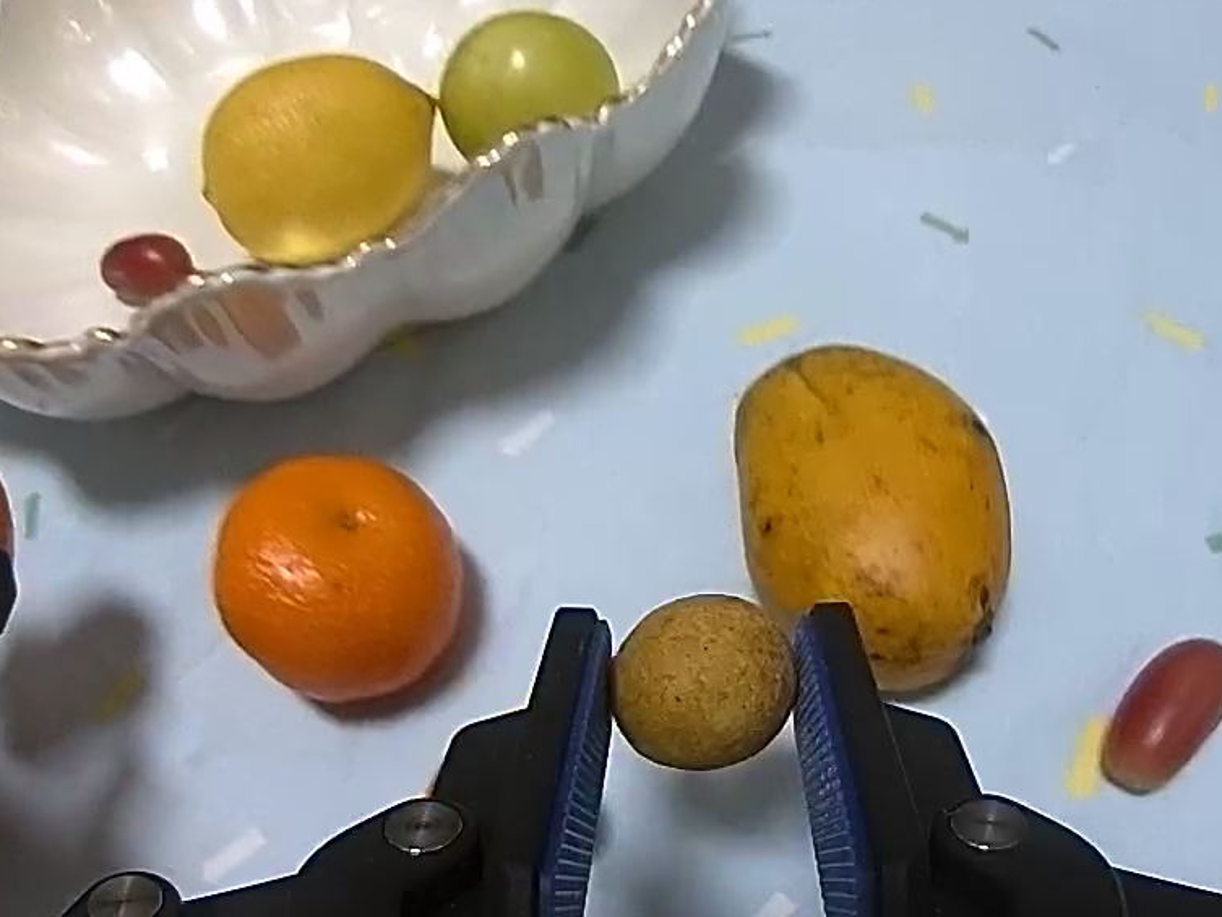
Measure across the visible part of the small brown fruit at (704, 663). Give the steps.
Physical size ≈ 2.1 cm
Opposite edges: (704, 594), (704, 771)
Apparent size = 771 - 594 = 177 px
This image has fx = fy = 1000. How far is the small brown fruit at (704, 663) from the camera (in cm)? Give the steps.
Depth = focal length · physical size / apparent size = 1000 · 2.1 / 177 = 11.9 cm
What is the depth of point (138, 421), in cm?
23.2
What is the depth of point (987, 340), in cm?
22.7
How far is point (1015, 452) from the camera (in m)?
0.203
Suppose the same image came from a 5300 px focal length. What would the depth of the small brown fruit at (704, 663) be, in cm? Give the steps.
Depth = focal length · physical size / apparent size = 5300 · 2.1 / 177 = 62.9 cm
